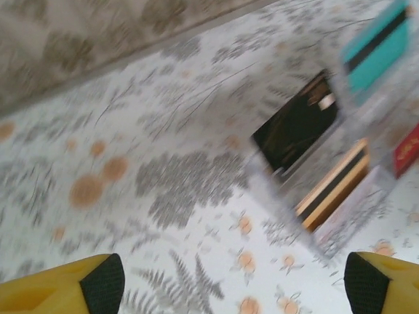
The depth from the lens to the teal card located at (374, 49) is 238 mm.
